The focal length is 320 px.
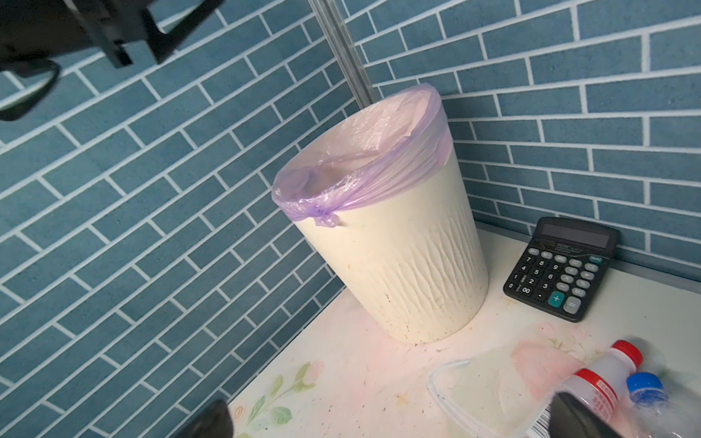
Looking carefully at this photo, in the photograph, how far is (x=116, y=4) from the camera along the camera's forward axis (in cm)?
19.5

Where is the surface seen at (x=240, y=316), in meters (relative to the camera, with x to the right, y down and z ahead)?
(-0.220, 0.190, 0.690)

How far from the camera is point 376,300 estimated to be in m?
0.471

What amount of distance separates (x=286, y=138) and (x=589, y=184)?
1.757ft

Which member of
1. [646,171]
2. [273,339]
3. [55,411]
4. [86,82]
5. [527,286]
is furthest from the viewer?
[273,339]

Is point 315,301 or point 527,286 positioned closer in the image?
point 527,286

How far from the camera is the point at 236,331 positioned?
69.0 cm

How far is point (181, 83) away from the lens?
22.36 inches

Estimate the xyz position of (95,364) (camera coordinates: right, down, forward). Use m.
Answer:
(-0.419, 0.228, 0.584)

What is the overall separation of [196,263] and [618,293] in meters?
0.689

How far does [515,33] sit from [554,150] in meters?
0.161

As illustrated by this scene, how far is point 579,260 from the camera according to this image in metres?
0.440

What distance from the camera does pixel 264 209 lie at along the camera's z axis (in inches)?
26.45

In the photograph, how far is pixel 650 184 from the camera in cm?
35.6

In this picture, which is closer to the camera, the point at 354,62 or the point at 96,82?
the point at 96,82

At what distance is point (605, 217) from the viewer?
433 mm

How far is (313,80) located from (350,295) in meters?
0.428

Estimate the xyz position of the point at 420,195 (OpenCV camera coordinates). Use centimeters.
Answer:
(8.6, -2.5, 37.5)

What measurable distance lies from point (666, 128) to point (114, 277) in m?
0.789

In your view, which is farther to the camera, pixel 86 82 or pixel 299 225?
pixel 86 82

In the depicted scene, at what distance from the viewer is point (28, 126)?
495 mm

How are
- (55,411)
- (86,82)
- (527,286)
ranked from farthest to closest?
1. (55,411)
2. (86,82)
3. (527,286)

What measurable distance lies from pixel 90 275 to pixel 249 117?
0.350 m
